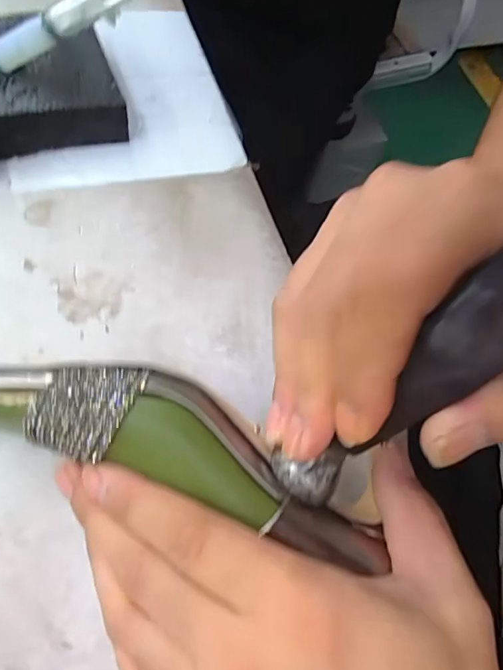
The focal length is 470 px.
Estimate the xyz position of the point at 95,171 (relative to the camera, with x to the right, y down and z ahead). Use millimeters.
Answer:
(-104, -108, 306)

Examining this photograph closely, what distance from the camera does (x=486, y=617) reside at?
0.159 m

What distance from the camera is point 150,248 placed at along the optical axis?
285 mm

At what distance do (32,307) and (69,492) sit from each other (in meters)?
0.123

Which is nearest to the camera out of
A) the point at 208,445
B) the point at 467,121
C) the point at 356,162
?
the point at 208,445

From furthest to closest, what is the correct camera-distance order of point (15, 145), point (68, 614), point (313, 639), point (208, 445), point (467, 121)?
point (467, 121) > point (15, 145) > point (68, 614) > point (208, 445) > point (313, 639)

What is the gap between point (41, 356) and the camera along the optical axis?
25.1 cm

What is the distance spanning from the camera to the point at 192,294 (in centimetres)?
27.9

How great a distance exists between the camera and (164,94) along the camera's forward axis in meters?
0.343

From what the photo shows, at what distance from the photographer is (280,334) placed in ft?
0.597

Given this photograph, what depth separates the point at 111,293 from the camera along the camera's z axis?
0.273 metres

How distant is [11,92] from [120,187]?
0.085 m

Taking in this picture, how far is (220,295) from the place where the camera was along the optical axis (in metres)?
0.282

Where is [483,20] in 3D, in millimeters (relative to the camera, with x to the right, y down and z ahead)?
(645, -886, 1405)

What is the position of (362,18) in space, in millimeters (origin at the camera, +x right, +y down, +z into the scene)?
(151, -440, 678)

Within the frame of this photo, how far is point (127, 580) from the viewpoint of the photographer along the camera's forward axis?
16.2 cm

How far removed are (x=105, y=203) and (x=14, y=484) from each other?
175mm

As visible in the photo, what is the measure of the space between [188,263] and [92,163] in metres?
0.101

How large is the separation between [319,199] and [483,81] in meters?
0.940

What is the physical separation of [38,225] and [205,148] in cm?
12.5

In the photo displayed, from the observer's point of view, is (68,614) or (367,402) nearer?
(367,402)

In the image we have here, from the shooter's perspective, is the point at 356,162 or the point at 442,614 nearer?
the point at 442,614
